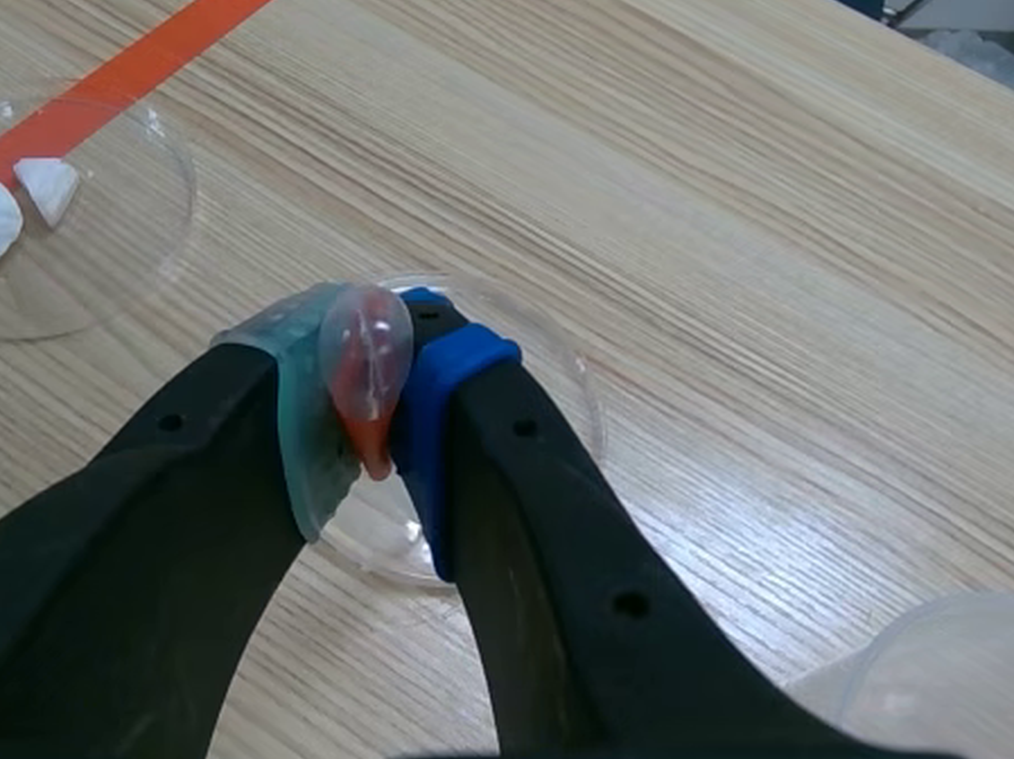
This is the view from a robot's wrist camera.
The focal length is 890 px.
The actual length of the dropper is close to 2.4 cm.
